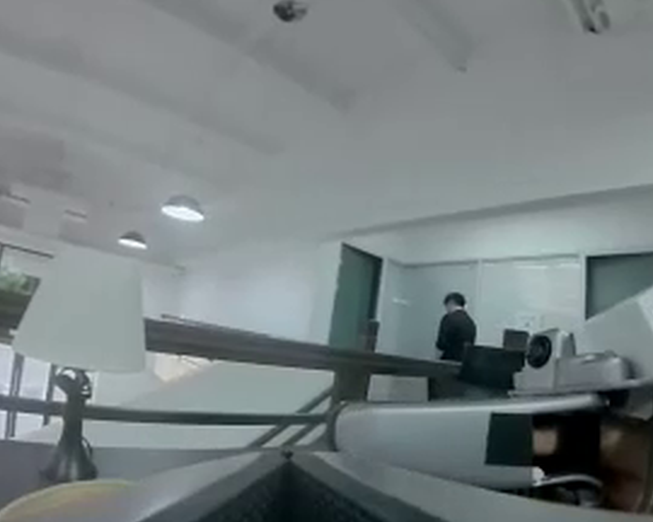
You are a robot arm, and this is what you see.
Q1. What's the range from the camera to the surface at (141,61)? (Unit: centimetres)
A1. 295.8 centimetres

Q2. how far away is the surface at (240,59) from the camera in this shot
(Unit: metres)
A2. 2.975 metres

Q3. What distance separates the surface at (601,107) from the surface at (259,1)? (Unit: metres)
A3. 2.461 metres

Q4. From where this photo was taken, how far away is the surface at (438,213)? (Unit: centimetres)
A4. 273.0 centimetres

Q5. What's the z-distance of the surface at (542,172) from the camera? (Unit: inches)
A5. 88.5 inches

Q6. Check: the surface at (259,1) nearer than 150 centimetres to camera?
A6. No

